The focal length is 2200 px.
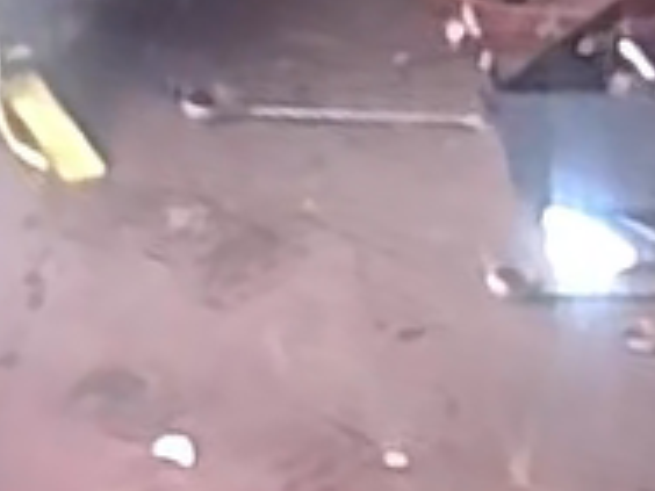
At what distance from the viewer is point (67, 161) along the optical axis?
1.552 meters

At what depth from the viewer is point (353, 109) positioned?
1.598 m

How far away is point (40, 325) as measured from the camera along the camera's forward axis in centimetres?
138.2

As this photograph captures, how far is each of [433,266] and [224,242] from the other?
5.68 inches

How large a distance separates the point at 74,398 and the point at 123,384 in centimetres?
3.0

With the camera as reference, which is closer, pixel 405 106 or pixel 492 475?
pixel 492 475

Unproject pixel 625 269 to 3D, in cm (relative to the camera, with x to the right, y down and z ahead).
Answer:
(18.2, 1.4, 139.3)

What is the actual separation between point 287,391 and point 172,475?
98 mm

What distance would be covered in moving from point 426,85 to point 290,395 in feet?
1.288

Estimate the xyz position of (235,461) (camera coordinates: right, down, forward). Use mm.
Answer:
(-52, 121, 1241)

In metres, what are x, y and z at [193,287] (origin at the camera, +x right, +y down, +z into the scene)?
(-0.085, 0.027, 1.410)

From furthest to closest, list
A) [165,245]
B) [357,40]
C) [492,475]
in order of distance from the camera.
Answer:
[357,40] → [165,245] → [492,475]

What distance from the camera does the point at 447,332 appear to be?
1.338 m

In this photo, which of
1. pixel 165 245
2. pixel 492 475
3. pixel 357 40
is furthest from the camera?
pixel 357 40

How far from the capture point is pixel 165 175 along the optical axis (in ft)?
5.063

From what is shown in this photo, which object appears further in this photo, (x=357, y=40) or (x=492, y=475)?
(x=357, y=40)

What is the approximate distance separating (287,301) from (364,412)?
135 millimetres

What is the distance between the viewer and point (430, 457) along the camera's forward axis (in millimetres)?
1233

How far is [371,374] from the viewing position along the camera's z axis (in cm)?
130.9

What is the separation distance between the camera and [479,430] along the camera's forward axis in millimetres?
1256

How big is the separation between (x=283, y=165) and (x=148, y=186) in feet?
0.318

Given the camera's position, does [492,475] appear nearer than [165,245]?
Yes

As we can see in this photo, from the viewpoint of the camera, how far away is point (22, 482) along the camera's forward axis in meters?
1.241
